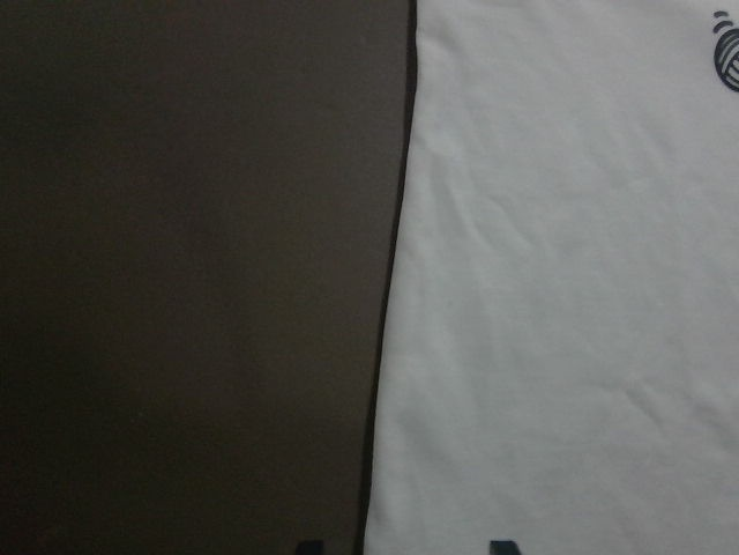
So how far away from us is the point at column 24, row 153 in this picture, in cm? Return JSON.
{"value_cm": 17.0}
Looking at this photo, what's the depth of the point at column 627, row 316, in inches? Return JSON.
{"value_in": 8.2}
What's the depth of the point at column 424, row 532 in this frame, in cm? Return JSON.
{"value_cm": 17.6}
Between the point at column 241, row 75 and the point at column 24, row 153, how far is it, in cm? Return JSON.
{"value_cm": 7.5}
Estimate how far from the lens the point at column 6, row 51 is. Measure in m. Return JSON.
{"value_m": 0.174}
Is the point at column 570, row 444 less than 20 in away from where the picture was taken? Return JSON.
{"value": true}
